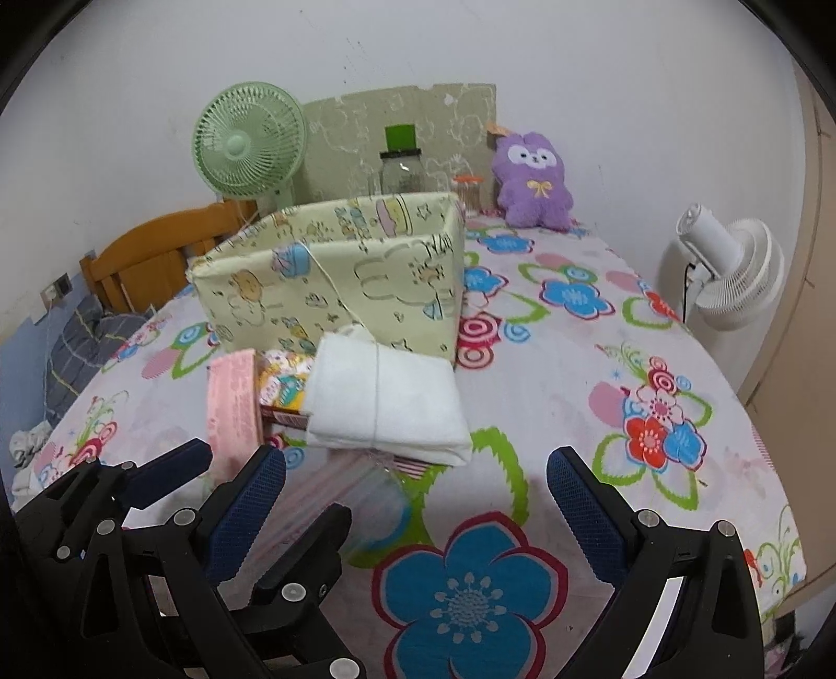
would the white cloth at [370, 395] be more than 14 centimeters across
No
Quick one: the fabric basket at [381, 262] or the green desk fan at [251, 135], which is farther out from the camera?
The green desk fan, I'd say.
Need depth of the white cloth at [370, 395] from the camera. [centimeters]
Somewhere near 15.4 centimeters.
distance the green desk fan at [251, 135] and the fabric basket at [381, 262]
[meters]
Looks like 0.411 meters.
